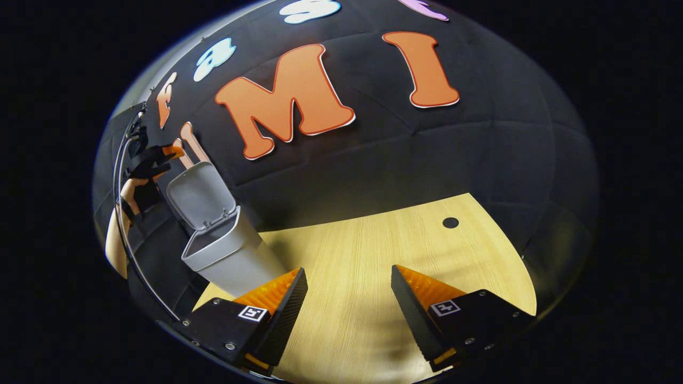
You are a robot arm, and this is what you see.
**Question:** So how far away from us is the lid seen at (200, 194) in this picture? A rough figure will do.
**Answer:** 41cm.

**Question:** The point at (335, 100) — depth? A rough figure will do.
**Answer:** 36cm.

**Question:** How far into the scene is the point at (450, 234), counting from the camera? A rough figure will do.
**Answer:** 45cm.

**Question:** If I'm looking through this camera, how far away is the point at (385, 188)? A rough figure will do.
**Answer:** 55cm.

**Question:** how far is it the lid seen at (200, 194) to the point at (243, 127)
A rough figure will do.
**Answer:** 28cm.

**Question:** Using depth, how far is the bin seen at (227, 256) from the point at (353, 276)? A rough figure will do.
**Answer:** 35cm.

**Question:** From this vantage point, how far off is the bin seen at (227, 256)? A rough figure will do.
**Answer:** 30cm.

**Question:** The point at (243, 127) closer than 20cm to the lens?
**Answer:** No.

